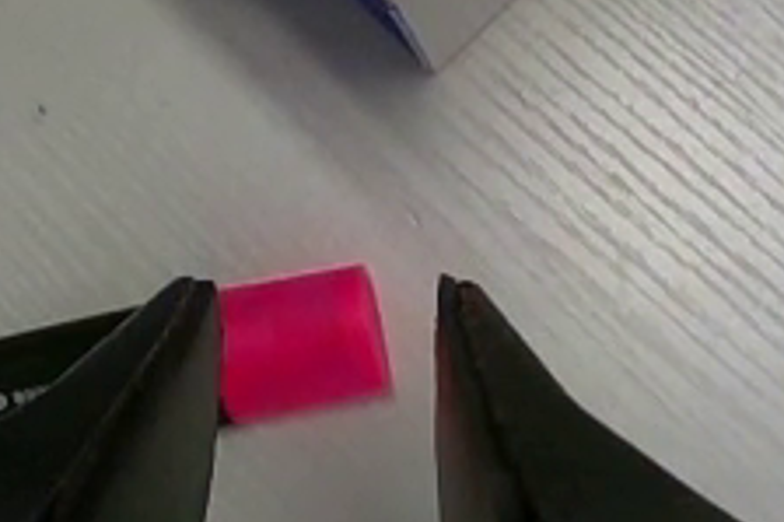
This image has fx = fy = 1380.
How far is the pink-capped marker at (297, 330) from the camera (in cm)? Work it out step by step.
Real size ~ 2.5 cm
Edges: (289, 280), (310, 408)
Size in the image = sqrt((310 - 289)**2 + (408 - 280)**2) = 130 px
Distance = focal length * real size / size in the image = 1380 * 2.5 / 130 = 26.5 cm
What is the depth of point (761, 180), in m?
0.278
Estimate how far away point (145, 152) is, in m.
0.293
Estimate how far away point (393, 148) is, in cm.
28.7
